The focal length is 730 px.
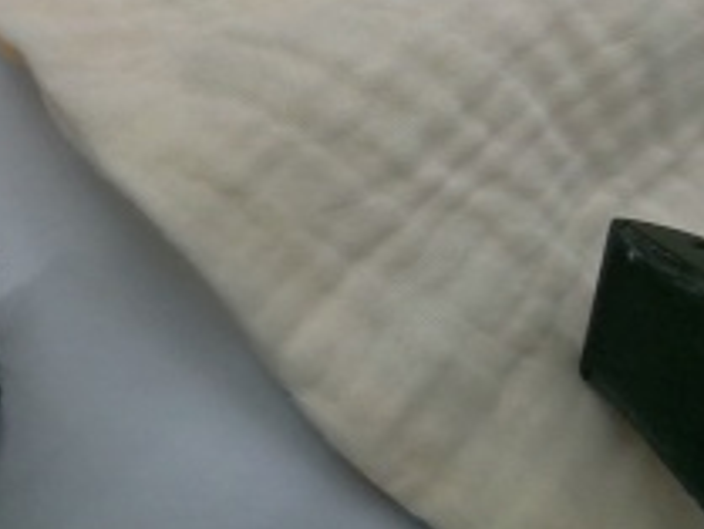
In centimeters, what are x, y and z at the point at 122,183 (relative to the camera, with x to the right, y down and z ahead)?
(-3.5, -1.3, 10.9)

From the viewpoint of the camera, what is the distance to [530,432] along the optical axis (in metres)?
0.107

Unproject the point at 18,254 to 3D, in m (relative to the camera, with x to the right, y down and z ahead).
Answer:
(-0.050, -0.002, 0.104)

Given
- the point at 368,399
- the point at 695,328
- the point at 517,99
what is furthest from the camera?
the point at 517,99

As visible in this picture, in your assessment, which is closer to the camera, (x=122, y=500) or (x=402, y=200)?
(x=122, y=500)

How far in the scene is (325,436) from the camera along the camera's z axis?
101 millimetres

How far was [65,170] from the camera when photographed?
111 mm

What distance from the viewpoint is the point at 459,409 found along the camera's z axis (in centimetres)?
10.7

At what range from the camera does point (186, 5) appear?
0.425 feet

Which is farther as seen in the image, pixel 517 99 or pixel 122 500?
pixel 517 99

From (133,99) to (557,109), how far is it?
68mm

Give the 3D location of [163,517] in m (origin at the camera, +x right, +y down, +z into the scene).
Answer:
(-0.025, 0.033, 0.092)

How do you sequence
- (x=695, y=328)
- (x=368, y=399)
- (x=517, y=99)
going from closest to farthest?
(x=695, y=328) < (x=368, y=399) < (x=517, y=99)

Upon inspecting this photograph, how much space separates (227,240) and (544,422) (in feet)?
0.169

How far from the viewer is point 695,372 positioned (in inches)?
3.22

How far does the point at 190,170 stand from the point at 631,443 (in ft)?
0.237

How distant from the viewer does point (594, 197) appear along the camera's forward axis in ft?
0.374

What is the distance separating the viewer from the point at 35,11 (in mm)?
123

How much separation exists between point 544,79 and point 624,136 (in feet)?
0.058

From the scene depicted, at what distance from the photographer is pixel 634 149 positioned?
0.390 feet

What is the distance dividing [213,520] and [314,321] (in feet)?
0.102

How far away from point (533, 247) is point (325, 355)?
0.035 m

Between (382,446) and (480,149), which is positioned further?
(480,149)
